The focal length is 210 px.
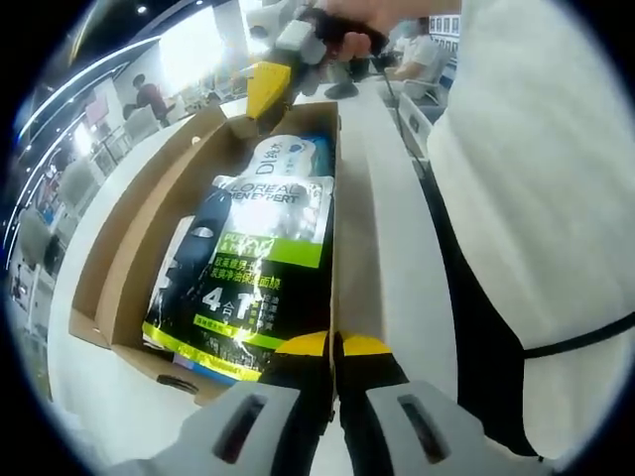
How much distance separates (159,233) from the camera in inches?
5.27

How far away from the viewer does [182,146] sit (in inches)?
7.46

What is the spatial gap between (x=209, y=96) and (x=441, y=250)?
3.497 meters

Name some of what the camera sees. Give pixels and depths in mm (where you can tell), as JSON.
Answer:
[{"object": "open cardboard shoe box", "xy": [139, 233]}, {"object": "blue-white pack", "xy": [288, 154], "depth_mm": 194}, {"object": "white garment", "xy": [536, 198]}]

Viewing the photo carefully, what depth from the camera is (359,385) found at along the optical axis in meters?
0.062

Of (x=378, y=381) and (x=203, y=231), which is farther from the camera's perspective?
(x=203, y=231)

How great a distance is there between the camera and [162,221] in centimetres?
13.7

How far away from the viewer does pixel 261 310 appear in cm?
11.2

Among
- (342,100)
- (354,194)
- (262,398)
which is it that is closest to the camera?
(262,398)

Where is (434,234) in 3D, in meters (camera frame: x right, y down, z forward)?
(0.112, -0.008, 0.201)

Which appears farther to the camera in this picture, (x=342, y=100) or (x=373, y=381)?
(x=342, y=100)

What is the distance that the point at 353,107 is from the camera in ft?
1.323

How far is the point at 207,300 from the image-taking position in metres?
0.114

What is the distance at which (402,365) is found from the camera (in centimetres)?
13.5

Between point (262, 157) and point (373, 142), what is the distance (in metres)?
0.194

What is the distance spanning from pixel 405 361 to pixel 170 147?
323mm

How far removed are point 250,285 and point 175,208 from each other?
11.2 centimetres

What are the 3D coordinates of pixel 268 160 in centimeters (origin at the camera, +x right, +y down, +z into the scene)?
(-5.9, -8.1, 19.1)
